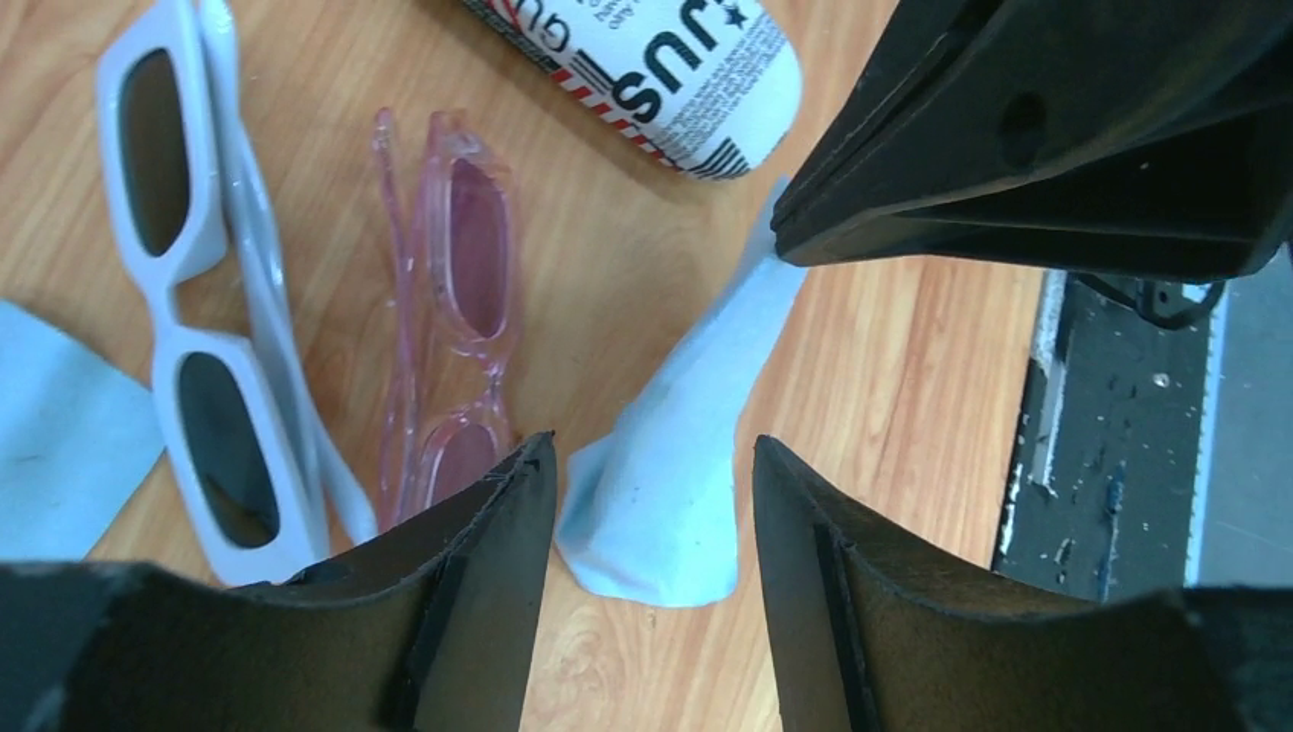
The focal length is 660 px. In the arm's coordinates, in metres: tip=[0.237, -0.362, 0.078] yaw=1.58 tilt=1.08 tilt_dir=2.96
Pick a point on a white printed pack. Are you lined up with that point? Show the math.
White printed pack: at (680, 67)
Spot straight below the gripper: (606, 453)
Offset right in the image: about 0.019 m
Offset up in the image: about 0.120 m
Image right, in the arm's axes = (cos(yaw), sin(yaw)) = (cos(1.58), sin(1.58)) = (-0.009, 1.000)
Image up, in the arm's axes = (-sin(yaw), cos(yaw)) = (-1.000, -0.009)
Move = offset right * image right + offset up * image up = 0.019 * (-0.009, 1.000) + 0.120 * (-1.000, -0.009) = (-0.120, 0.018) m
Target = tip + move = (0.237, -0.362) + (-0.120, 0.018) = (0.117, -0.344) m
Length of the move = sqrt((-0.120)^2 + 0.018^2) = 0.121 m
Lined up (within 0.02 m)? 0.121 >= 0.02, so no
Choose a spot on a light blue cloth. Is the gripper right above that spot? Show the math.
Light blue cloth: at (78, 418)
Spot straight below the gripper: (606, 453)
Offset right in the image: about -0.129 m
Offset up in the image: about 0.006 m
Image right, in the arm's axes = (cos(yaw), sin(yaw)) = (cos(1.58), sin(1.58)) = (-0.009, 1.000)
Image up, in the arm's axes = (-sin(yaw), cos(yaw)) = (-1.000, -0.009)
Move = offset right * image right + offset up * image up = -0.129 * (-0.009, 1.000) + 0.006 * (-1.000, -0.009) = (-0.005, -0.129) m
Target = tip + move = (0.237, -0.362) + (-0.005, -0.129) = (0.232, -0.491) m
Length of the move = sqrt((-0.005)^2 + (-0.129)^2) = 0.129 m
Lined up (within 0.02 m)? 0.129 >= 0.02, so no
